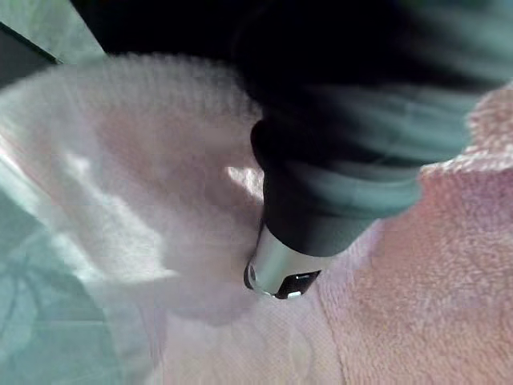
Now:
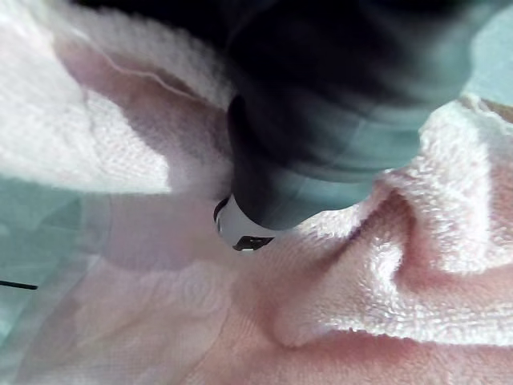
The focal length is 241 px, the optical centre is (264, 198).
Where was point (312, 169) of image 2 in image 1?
on the gripper
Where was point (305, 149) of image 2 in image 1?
on the gripper
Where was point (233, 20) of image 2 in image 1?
on the gripper
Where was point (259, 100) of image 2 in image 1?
on the gripper
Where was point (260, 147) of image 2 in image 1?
on the gripper
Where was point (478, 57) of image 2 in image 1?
out of view
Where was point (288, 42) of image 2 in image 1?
on the gripper
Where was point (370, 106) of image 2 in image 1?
moved
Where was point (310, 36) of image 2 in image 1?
on the gripper
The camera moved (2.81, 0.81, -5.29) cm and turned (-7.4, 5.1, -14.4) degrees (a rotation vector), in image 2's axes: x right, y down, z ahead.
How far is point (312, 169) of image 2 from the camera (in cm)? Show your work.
Same point in image 1: it moves with the camera, so can't triangulate
Depth by eye: about 6.4 cm
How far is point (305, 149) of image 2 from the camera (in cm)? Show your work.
Same point in image 1: it moves with the camera, so can't triangulate
Depth by eye: about 6.6 cm
